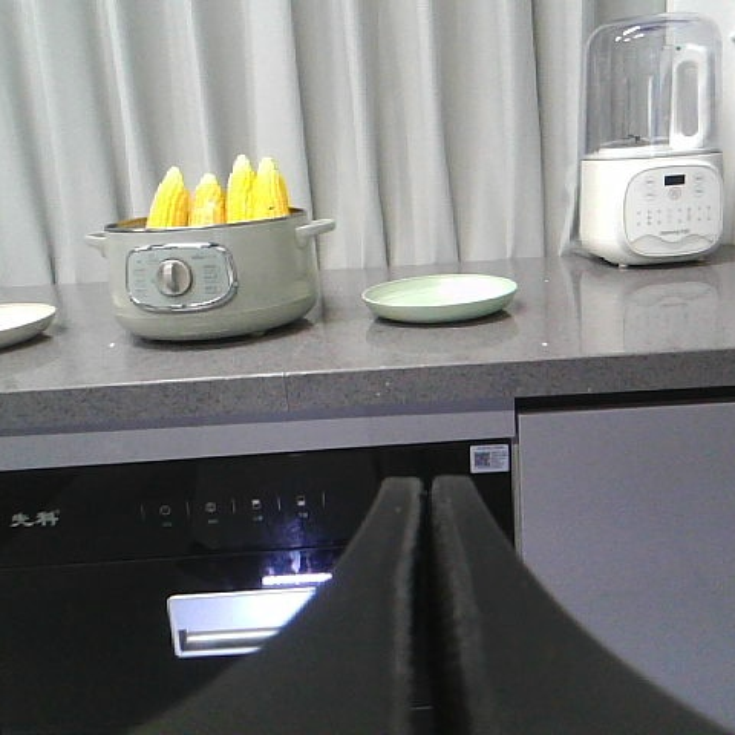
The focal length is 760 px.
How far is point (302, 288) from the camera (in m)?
0.899
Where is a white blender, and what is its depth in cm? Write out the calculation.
Location: (651, 147)
Edges: (582, 141), (714, 141)
Span in the image = 714 - 582 = 132 px
Actual span ≈ 21.6 cm
Distance from the camera = focal length * actual span / span in the image = 760 * 21.6 / 132 = 124.4 cm
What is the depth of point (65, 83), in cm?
126.6
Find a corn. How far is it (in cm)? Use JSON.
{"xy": [221, 195], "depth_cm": 100.6}
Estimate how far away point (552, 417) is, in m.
0.760
